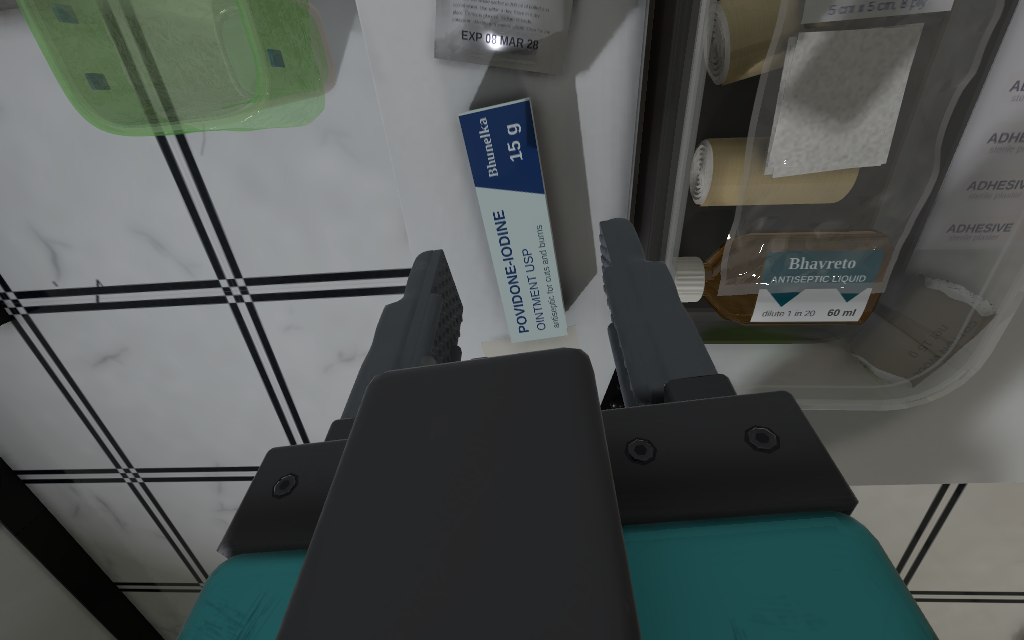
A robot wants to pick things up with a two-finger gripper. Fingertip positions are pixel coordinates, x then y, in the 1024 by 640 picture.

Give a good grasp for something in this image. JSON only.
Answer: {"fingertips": [[472, 233], [571, 215]]}

